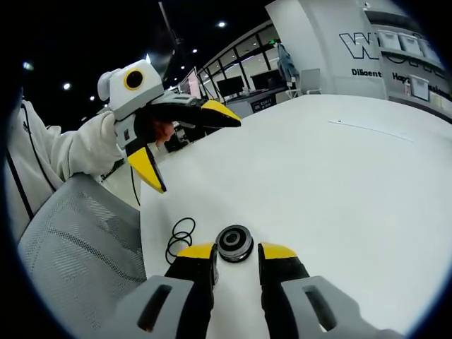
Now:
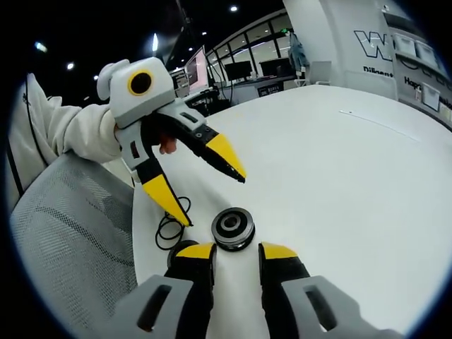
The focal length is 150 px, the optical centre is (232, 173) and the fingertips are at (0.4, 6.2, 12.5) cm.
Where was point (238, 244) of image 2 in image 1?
[239, 256]
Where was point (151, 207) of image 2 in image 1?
[158, 227]
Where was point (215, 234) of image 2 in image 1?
[219, 248]
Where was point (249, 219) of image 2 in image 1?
[248, 235]
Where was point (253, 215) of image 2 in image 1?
[250, 231]
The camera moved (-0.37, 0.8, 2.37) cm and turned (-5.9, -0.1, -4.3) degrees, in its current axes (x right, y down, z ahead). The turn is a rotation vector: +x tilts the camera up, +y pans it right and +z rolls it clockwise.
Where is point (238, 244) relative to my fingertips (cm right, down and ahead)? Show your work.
Match in image 1: (239, 256)
Lens distortion: too large to triangulate
Depth by eye ≈ 12.5 cm
Right of the camera ≈ 0.5 cm
Down from the camera ≈ 6.4 cm
Offset = (right, down, depth) - fingertips = (0.5, 6.4, 12.5) - (0.4, 6.2, 12.5) = (0.1, 0.2, 0.0) cm
Would closing now pinch that exact spot? yes
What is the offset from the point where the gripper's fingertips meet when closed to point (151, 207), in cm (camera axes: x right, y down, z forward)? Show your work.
Match in image 1: (158, 227)
Lens distortion: too large to triangulate
Depth by eye ≈ 22.2 cm
Right of the camera ≈ -13.7 cm
Down from the camera ≈ 5.7 cm
Offset = (right, down, depth) - fingertips = (-13.7, 5.7, 22.2) - (0.4, 6.2, 12.5) = (-14.1, -0.5, 9.7) cm
Would closing now pinch that exact spot? no
